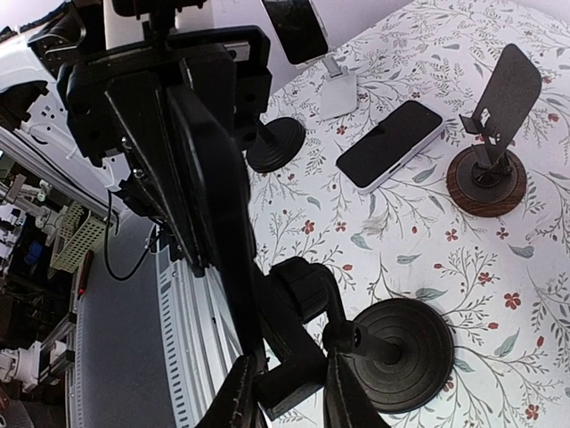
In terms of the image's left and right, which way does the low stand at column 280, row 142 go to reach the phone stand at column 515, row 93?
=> Right.
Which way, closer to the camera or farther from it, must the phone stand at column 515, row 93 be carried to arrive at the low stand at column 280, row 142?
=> Farther.
